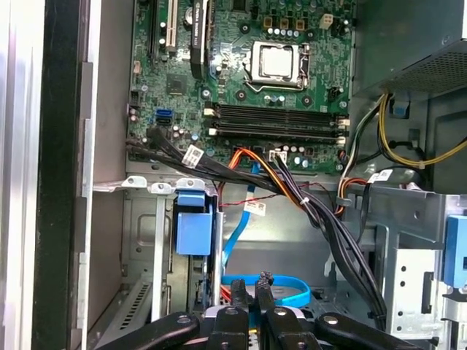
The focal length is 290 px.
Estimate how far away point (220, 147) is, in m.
0.318
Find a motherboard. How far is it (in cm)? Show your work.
Position in the image: (230, 74)
Endpoints: (131, 78), (348, 87)
Size in the image = √((348 - 131)² + (87 - 78)²) = 217 px
True size ≈ 24.2 cm
Depth = focal length · true size / size in the image = 290 · 24.2 / 217 = 32.3 cm
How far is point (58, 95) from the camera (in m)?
0.154
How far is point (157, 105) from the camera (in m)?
0.311
